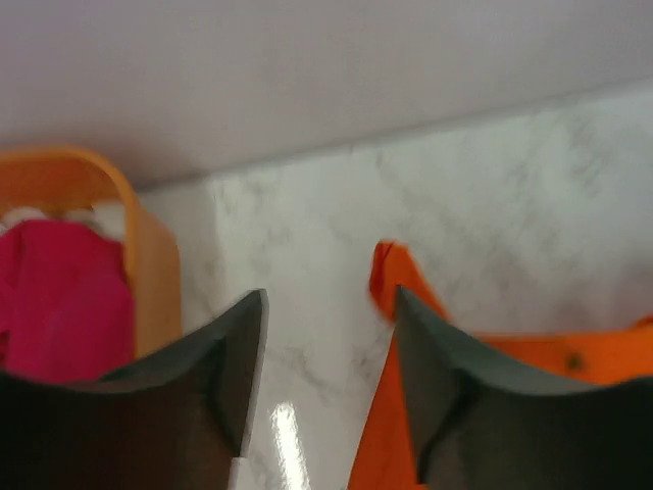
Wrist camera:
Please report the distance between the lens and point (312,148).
48.9 cm

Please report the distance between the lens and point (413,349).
11.2 cm

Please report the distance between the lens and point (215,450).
8.7 cm

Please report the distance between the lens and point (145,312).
32.5 cm

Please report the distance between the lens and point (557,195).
47.2 cm

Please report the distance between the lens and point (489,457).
6.4 cm

